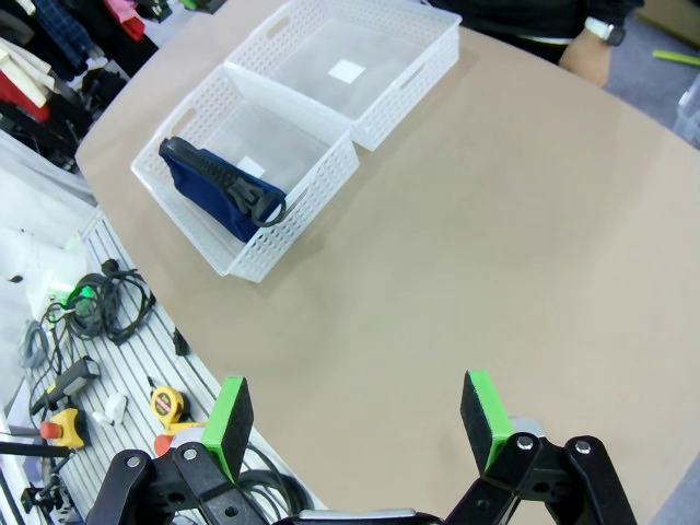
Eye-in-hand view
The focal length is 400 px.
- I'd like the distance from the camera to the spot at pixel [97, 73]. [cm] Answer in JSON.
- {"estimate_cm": 212.9}
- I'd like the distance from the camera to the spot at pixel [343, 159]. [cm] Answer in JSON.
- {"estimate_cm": 44.1}
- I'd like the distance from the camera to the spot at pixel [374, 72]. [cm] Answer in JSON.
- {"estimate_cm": 52.1}
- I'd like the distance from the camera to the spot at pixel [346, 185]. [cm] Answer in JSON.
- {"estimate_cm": 47.7}
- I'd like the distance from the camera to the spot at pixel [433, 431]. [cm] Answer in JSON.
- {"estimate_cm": 36.0}
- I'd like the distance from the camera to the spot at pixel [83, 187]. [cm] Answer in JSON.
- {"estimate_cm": 182.6}
